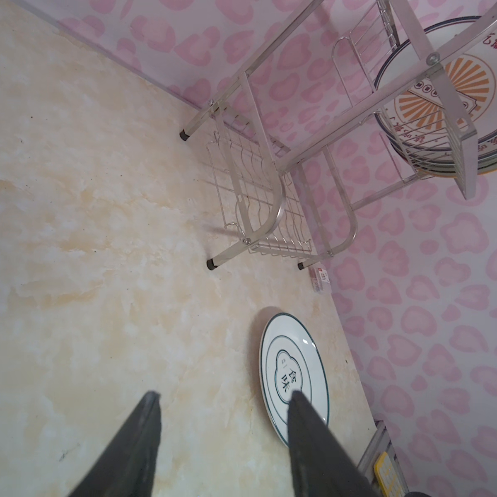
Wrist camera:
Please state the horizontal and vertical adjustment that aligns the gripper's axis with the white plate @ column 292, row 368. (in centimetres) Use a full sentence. It's 12.7 cm to the right and 30.6 cm down in the gripper's frame.
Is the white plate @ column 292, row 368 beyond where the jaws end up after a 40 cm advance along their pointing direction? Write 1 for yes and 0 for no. 0
